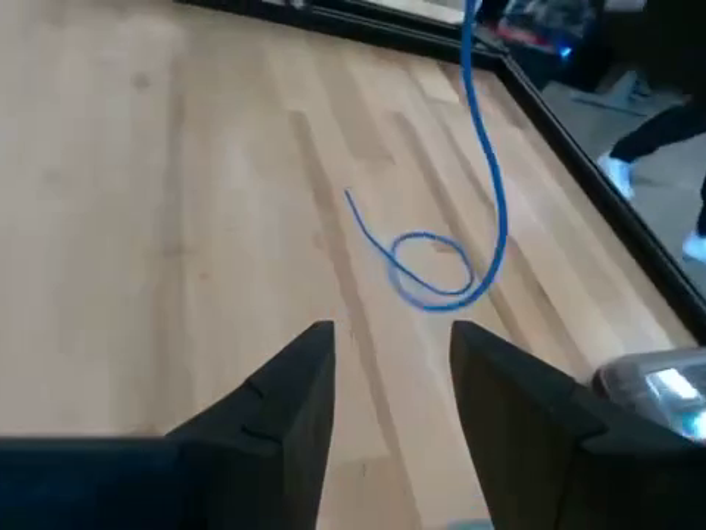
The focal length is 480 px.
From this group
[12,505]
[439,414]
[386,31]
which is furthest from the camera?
[386,31]

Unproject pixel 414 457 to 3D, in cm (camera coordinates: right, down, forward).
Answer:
(3.2, 10.2, 25.3)

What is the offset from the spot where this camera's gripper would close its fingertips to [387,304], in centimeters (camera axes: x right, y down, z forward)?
(1.3, 0.8, 20.4)

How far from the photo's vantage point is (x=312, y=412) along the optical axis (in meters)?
0.073

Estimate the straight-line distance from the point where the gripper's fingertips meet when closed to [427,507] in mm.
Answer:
168

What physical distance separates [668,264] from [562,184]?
126 mm

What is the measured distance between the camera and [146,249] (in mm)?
275

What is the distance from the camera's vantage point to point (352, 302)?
0.304 meters

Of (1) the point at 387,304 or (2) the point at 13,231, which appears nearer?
(2) the point at 13,231

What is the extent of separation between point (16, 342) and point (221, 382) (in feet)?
0.313

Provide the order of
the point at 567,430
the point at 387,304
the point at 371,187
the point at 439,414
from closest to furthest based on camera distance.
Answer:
the point at 567,430
the point at 439,414
the point at 387,304
the point at 371,187

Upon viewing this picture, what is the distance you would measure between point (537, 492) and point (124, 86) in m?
0.389

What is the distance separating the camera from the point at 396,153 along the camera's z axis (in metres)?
0.426

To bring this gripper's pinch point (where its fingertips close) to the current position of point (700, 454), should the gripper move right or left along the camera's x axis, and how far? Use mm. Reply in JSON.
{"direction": "right", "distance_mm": 20}

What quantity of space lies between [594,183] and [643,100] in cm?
328.7

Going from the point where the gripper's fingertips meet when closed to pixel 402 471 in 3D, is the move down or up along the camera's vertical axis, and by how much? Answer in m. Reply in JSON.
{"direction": "down", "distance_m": 0.089}

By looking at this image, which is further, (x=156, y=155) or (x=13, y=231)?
(x=156, y=155)

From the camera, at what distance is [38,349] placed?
221 millimetres

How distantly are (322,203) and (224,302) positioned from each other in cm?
11.7

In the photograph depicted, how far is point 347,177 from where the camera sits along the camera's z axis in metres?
0.382

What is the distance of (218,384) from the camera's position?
24.1cm

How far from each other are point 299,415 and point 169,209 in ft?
0.869

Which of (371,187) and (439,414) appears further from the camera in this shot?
(371,187)

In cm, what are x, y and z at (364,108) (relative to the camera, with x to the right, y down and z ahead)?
(1.1, -15.2, 45.8)

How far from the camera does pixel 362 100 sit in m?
0.464

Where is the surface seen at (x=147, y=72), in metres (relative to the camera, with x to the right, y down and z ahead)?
(-0.164, -0.154, 0.376)

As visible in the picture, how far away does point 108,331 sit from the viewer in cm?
23.7
